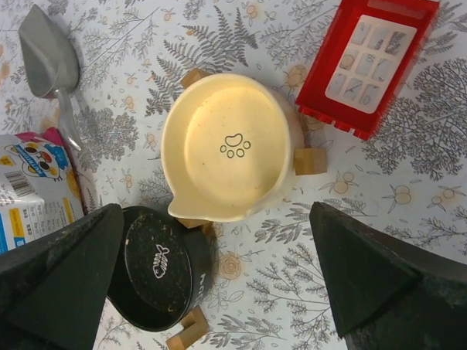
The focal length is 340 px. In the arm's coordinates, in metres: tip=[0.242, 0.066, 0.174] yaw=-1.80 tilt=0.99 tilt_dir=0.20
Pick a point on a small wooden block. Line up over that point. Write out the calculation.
Small wooden block: pixel (309, 157)
Where the gripper would land: (321, 187)
Offset right in the picture ≈ 0.003 m
Offset up in the picture ≈ 0.025 m
Picture right, in the arm's axes = (cos(yaw), sin(yaw)) = (cos(-1.80), sin(-1.80)) = (-0.227, -0.974)
Picture up, in the arm's axes = (-sin(yaw), cos(yaw)) = (0.974, -0.227)
Move = offset right × picture right + offset up × picture up = 0.003 × (-0.227, -0.974) + 0.025 × (0.974, -0.227) = (0.024, -0.009) m
Goal = tip + move = (0.242, 0.066) + (0.024, -0.009) = (0.266, 0.057) m
Distance to move = √(0.024² + (-0.009)²) = 0.026 m
Lined up already (within 0.02 m)? 0.026 ≥ 0.02, so no
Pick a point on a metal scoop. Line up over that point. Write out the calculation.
Metal scoop: pixel (47, 49)
Where the gripper would land: (321, 187)
Offset right in the picture ≈ -0.357 m
Offset up in the picture ≈ 0.178 m
Picture right, in the arm's axes = (cos(yaw), sin(yaw)) = (cos(-1.80), sin(-1.80)) = (-0.227, -0.974)
Picture up, in the arm's axes = (-sin(yaw), cos(yaw)) = (0.974, -0.227)
Move = offset right × picture right + offset up × picture up = -0.357 × (-0.227, -0.974) + 0.178 × (0.974, -0.227) = (0.254, 0.307) m
Goal = tip + move = (0.242, 0.066) + (0.254, 0.307) = (0.496, 0.373) m
Distance to move = √(0.254² + 0.307²) = 0.398 m
Lined up already (within 0.02 m)? 0.398 ≥ 0.02, so no
